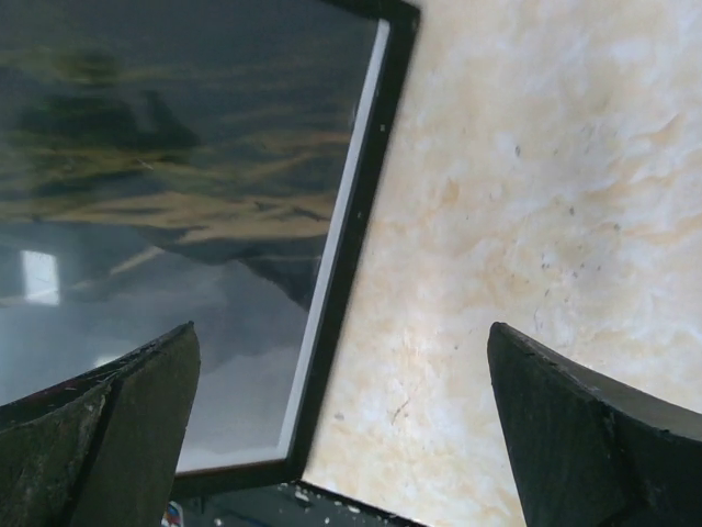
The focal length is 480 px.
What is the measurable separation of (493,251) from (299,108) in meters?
0.182

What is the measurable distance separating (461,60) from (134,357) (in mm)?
321

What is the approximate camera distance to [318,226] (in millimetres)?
401

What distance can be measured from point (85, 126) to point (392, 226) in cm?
23.2

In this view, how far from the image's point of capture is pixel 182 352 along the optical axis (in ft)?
0.425

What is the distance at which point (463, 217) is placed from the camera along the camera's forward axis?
35.7 centimetres

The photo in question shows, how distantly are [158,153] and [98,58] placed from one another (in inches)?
2.62

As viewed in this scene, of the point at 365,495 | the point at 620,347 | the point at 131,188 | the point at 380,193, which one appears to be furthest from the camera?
the point at 365,495

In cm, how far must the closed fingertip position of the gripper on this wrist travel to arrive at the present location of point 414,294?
24.5

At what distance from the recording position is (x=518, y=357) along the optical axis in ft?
0.395

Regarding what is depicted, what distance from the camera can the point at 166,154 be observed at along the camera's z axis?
0.333 m

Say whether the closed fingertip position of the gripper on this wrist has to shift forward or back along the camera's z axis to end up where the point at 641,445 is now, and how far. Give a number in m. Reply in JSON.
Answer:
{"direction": "back", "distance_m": 0.079}

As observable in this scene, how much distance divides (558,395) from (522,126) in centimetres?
27.1

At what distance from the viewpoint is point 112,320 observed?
13.49 inches

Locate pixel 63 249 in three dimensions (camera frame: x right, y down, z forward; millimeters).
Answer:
(-193, -9, 318)

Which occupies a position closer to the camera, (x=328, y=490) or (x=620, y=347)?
(x=620, y=347)

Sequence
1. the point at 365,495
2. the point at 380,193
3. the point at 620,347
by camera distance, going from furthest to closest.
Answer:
the point at 365,495 → the point at 380,193 → the point at 620,347

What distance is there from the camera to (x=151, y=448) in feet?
0.362

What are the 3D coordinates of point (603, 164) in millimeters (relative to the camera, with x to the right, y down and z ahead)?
(161, -63, 299)

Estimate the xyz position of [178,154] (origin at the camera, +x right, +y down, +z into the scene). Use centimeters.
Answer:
(-12.2, -7.7, 33.7)

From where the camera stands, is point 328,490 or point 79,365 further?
point 328,490

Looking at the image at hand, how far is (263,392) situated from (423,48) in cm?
31.6

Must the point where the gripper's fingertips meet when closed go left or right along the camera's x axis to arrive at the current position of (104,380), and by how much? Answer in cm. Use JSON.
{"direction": "left", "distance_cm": 4.7}

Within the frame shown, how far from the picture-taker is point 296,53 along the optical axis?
354 mm

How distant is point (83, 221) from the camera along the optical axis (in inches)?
12.60

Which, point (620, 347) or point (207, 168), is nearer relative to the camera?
point (620, 347)

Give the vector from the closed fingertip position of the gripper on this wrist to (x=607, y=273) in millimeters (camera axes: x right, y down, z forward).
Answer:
(167, -15, 153)
